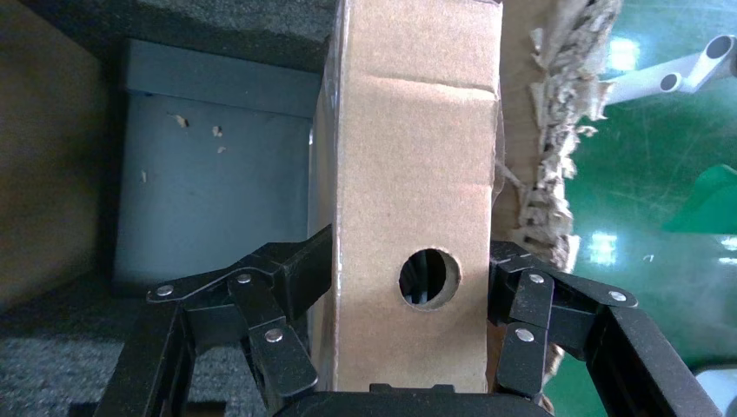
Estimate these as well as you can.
Seen from the camera, the spot at pixel [222, 212] lies at a depth of 32.9 cm.
Straight-line distance, the spot at pixel [9, 262] to the spot at pixel [223, 286]: 25.5 cm.
As for the spot at pixel [100, 111] and the spot at pixel [442, 347], the farther away is the spot at pixel [100, 111].
Comparing the spot at pixel [346, 321] with the spot at pixel [9, 262], the object at greater depth is the spot at pixel [9, 262].
